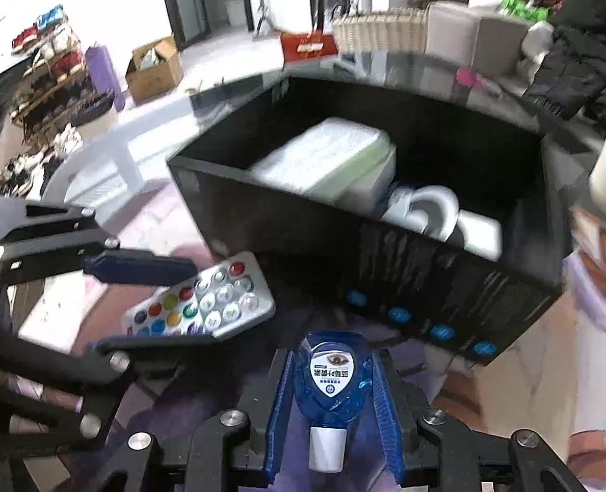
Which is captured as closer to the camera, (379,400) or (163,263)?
(379,400)

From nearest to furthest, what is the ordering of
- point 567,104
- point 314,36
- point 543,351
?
point 543,351, point 567,104, point 314,36

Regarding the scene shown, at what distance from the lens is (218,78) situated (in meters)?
1.711

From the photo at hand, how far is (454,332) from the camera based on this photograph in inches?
4.55

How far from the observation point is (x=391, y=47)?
2.975ft

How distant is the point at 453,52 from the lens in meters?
0.622

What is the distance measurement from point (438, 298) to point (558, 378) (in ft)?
0.325

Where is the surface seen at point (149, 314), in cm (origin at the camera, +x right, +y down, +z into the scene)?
(-7.9, 3.3, 14.4)

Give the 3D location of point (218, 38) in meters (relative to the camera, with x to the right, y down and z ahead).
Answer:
(-0.918, -2.195, 2.679)

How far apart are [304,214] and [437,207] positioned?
0.221ft

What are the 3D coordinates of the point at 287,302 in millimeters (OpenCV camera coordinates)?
(-8, 29, 163)

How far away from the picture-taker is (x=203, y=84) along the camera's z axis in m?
1.583

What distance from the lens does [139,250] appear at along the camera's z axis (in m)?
0.142

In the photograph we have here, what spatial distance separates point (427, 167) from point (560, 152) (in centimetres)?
22.9

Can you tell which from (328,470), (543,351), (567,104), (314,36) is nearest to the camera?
(328,470)

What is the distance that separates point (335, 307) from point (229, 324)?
53 millimetres

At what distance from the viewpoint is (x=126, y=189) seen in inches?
10.29

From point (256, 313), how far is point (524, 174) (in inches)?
6.76

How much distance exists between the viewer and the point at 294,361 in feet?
0.374

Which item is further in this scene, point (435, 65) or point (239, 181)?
point (435, 65)

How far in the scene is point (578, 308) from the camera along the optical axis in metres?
0.136

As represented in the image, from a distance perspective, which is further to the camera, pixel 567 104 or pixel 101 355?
pixel 567 104

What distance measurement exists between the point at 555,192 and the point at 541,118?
13.65 inches
